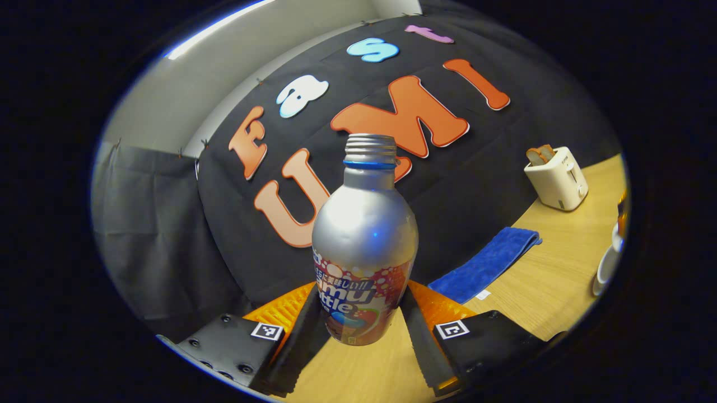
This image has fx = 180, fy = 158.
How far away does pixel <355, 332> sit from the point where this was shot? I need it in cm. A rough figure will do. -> 10 centimetres
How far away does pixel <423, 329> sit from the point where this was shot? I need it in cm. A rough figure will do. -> 7 centimetres
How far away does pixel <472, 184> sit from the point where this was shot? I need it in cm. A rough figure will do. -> 46 centimetres
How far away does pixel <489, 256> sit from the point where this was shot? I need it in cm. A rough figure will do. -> 37 centimetres
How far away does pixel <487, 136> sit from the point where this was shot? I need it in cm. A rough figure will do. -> 42 centimetres
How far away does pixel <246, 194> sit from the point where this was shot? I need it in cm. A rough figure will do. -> 60 centimetres
